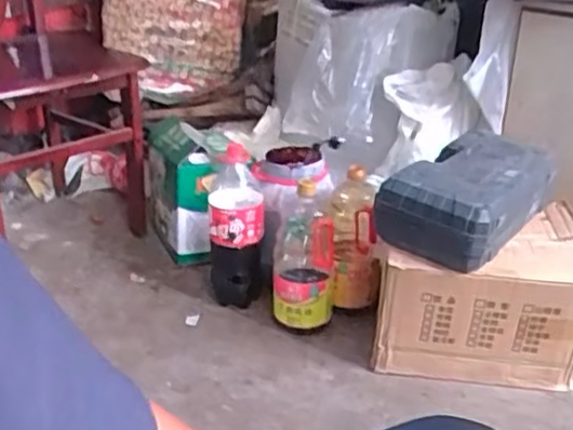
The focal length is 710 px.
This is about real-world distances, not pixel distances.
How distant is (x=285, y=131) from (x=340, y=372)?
0.65 metres

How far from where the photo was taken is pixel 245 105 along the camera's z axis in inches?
65.66

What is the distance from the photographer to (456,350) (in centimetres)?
114.3

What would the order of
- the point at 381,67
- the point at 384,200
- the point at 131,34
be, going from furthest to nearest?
the point at 131,34 → the point at 381,67 → the point at 384,200

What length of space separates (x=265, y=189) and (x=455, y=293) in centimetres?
44.6

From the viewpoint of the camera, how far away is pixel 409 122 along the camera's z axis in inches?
58.20

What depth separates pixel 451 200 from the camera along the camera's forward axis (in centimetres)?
105.7

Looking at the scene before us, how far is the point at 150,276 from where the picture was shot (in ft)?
4.99

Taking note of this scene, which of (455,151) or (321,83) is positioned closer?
(455,151)

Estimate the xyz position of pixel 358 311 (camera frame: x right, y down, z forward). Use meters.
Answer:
(0.136, 0.183, 1.321)

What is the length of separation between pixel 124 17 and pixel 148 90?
0.18 metres

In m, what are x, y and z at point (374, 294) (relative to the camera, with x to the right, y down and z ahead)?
(0.162, 0.146, 1.285)

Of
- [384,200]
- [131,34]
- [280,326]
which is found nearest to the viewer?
[384,200]

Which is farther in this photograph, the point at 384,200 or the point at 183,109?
the point at 183,109

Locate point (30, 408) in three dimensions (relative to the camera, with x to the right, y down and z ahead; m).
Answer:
(-0.083, 0.063, 0.228)

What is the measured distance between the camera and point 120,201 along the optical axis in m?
1.81

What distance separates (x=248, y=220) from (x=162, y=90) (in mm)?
598

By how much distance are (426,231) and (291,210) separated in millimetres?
288

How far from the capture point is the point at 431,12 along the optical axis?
145.1 centimetres

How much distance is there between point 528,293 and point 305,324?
40.2 centimetres

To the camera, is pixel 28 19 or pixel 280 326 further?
pixel 28 19

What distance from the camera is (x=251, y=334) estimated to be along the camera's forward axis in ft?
4.23

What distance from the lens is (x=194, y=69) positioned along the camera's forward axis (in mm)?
1681
